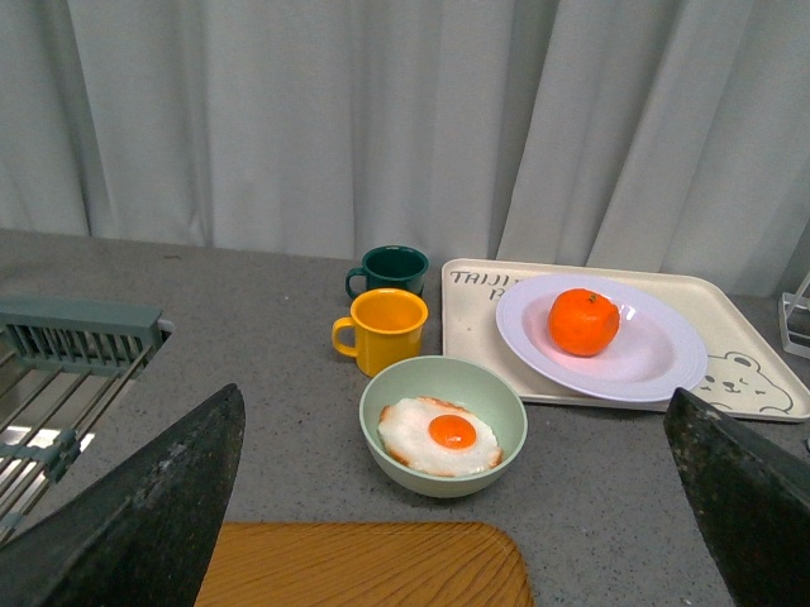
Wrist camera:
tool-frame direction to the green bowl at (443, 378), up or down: down
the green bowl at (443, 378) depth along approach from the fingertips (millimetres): 295
